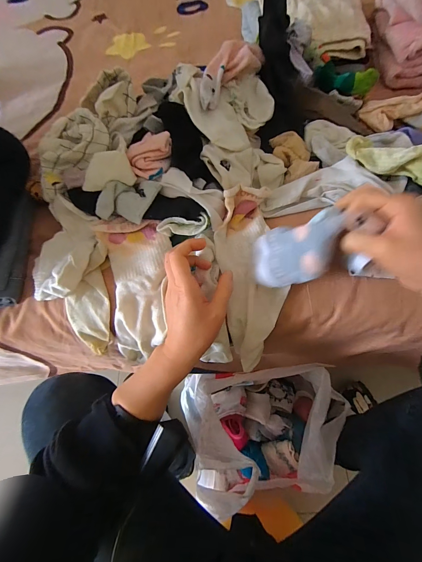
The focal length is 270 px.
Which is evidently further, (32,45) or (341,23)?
(32,45)

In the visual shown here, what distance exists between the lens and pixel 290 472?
624 mm

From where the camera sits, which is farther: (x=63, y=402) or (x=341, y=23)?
(x=341, y=23)

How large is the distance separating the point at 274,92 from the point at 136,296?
368 mm

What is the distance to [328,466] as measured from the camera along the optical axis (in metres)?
0.51

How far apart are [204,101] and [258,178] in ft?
0.41

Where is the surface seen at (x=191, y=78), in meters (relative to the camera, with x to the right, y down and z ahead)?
(-0.028, -0.288, 0.380)

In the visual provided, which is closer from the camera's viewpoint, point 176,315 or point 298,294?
point 176,315

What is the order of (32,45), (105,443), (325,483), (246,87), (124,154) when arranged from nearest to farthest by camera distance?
(105,443), (124,154), (246,87), (325,483), (32,45)

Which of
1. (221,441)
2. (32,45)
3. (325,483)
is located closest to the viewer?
(221,441)

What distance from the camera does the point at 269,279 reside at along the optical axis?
0.32 m

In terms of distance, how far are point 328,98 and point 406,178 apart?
0.560 feet

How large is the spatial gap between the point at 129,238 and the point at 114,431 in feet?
0.77

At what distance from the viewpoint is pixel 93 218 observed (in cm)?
37.3

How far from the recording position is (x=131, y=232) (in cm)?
36.7

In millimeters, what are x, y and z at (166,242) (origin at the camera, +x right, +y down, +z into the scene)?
(-61, -52, 364)

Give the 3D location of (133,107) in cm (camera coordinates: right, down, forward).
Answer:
(-11.3, -25.4, 39.0)

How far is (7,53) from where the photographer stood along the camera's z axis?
24.76 inches

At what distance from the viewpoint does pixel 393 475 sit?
1.133 ft

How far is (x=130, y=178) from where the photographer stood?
0.35m

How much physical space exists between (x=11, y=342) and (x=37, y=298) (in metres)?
0.09

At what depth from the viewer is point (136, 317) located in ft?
1.18

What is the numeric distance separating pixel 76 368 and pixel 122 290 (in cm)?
32.0
